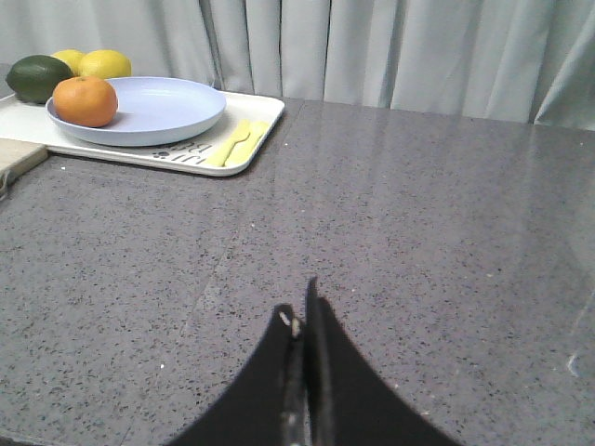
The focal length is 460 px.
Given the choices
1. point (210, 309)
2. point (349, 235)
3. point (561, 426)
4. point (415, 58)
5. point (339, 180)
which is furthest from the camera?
point (415, 58)

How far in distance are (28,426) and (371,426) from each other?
25.8 cm

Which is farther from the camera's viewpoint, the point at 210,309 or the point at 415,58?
the point at 415,58

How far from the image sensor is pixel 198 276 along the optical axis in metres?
0.365

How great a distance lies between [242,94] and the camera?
28.40 inches

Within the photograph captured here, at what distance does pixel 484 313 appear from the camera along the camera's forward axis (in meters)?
0.350

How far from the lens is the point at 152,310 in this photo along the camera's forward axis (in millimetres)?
330

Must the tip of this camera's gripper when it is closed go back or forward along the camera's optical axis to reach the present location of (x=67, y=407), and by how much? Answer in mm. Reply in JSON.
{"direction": "forward", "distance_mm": 146}

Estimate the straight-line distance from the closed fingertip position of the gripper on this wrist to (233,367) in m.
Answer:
0.193

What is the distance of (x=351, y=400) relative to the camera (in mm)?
72

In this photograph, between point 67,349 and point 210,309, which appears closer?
point 67,349

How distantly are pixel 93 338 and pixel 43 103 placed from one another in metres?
0.488

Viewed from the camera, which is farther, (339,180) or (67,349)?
(339,180)

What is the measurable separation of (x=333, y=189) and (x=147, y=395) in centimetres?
29.7

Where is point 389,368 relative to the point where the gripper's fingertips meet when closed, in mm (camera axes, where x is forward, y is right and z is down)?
(183, 59, 70)

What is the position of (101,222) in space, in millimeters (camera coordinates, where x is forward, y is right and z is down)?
(419, -176, 9)

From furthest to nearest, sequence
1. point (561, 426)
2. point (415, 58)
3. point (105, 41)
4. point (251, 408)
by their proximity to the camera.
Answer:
point (105, 41)
point (415, 58)
point (561, 426)
point (251, 408)

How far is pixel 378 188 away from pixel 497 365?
0.806 feet

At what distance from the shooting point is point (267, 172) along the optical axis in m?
0.528

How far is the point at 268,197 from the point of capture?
0.478 m

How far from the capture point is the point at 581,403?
285 mm

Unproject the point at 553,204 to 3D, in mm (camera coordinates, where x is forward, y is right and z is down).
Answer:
(503, 282, -8)

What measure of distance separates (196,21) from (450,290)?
589 millimetres

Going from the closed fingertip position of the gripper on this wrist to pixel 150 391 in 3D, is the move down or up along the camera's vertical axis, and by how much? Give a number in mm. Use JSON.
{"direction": "down", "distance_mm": 75}

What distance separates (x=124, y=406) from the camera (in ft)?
0.870

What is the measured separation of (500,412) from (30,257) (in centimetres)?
36.0

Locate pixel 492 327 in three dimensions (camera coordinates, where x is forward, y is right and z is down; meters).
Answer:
(0.337, 0.145, 0.084)
